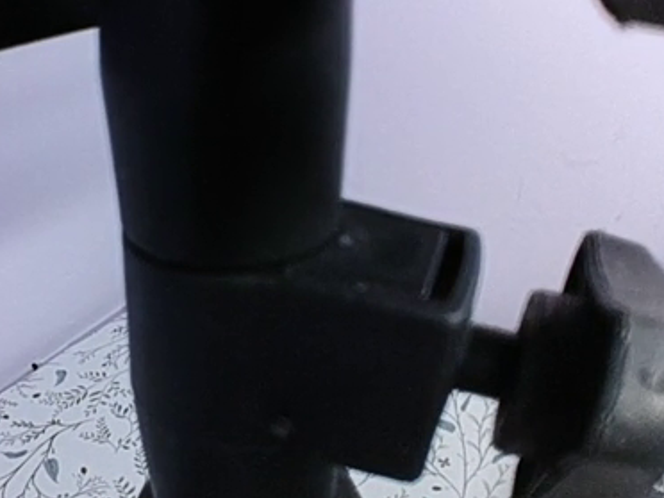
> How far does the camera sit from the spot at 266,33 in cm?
about 3.7 centimetres
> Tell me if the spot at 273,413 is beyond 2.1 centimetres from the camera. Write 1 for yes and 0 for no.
1
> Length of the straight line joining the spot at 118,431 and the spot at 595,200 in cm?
about 53.3 centimetres
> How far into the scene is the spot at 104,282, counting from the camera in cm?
about 72.0 centimetres
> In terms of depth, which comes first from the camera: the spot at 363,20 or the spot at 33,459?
the spot at 33,459
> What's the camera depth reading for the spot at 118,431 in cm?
about 56.4 centimetres
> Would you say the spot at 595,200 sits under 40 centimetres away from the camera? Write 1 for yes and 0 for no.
0
